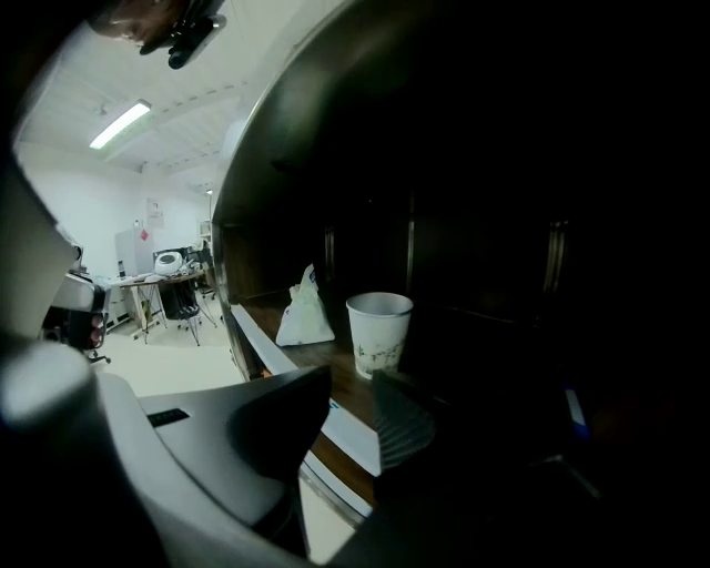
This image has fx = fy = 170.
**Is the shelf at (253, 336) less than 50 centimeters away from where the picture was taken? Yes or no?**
yes

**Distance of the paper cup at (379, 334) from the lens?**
15.0 centimeters

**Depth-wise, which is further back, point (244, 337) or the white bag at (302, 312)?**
point (244, 337)

